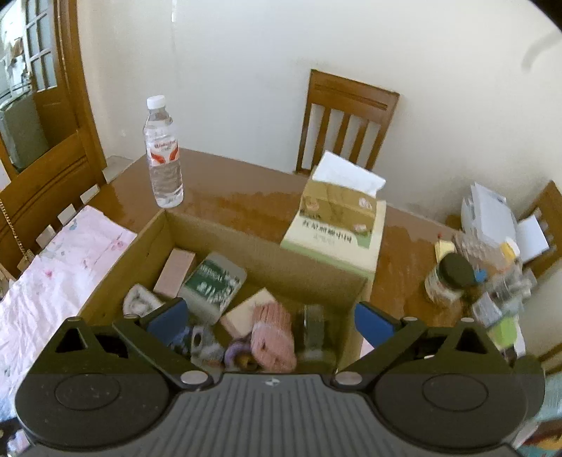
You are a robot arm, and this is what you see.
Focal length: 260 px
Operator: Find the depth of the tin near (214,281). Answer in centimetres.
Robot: Approx. 33.3 centimetres
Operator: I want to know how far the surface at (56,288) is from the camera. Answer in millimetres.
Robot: Approx. 344 millimetres
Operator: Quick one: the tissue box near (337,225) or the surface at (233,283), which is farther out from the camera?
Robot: The tissue box near (337,225)
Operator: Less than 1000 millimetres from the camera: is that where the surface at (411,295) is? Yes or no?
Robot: Yes
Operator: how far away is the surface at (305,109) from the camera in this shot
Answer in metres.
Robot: Approx. 1.092 metres
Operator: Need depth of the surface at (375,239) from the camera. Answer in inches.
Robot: Approx. 17.5 inches
